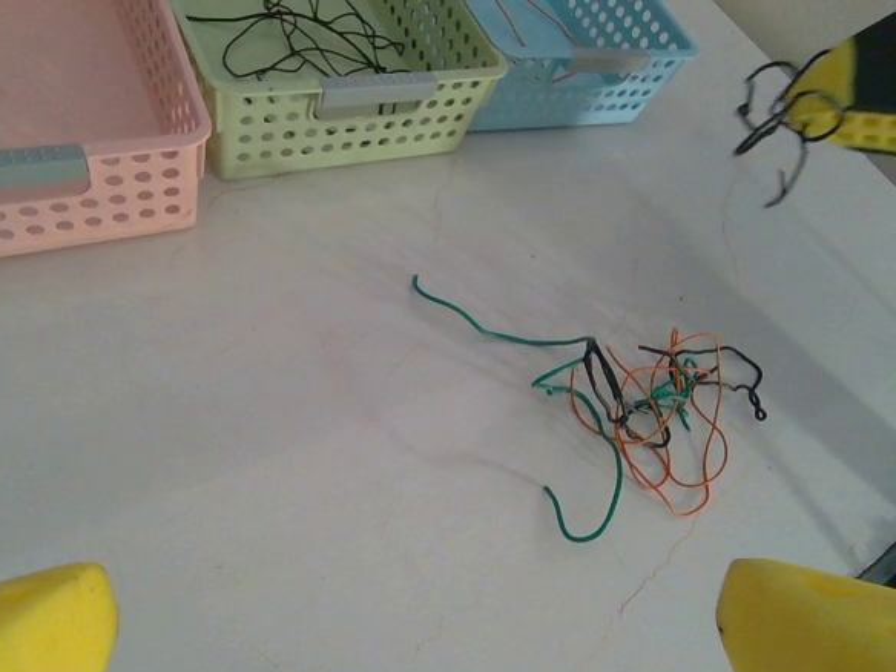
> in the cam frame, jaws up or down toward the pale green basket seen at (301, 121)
Move up in the image.
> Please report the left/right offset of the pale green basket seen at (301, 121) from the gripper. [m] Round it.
It comes to 0.07 m to the left.
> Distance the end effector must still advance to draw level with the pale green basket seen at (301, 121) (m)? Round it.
0.34 m.
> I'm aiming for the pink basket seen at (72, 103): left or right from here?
Left, as far as I can tell.
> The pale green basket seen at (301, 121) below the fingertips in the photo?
No.
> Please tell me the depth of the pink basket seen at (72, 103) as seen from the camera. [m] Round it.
That's 0.40 m.
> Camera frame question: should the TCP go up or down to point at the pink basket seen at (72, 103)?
Needs to go up.
